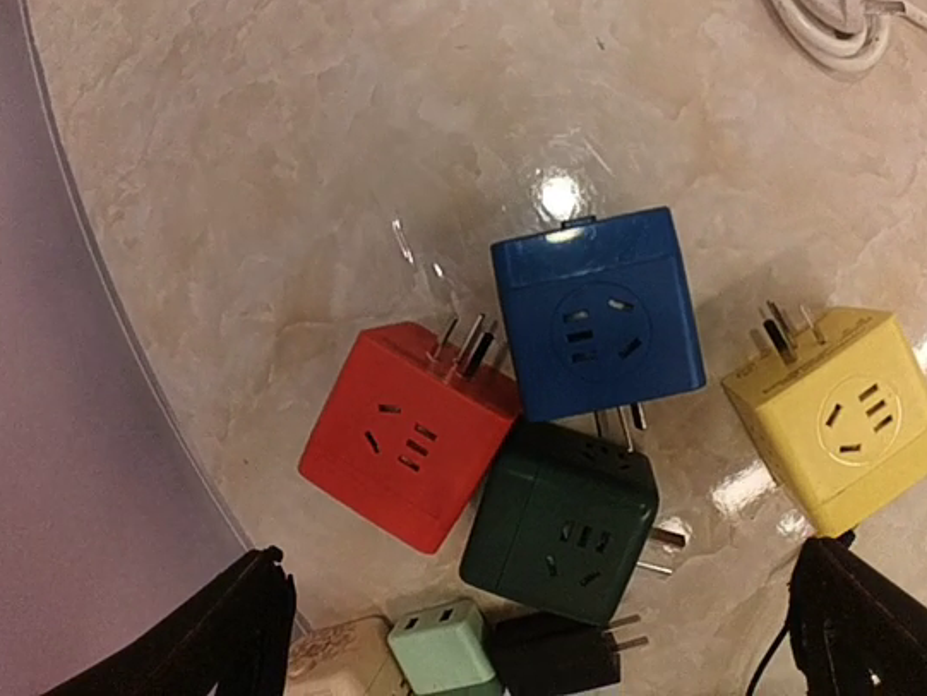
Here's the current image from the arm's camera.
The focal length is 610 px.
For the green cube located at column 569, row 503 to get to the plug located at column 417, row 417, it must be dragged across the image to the left.
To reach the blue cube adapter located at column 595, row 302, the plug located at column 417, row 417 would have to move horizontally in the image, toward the right.
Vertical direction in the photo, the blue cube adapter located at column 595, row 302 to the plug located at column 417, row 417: down.
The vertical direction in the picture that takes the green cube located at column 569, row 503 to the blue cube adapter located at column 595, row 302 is up.
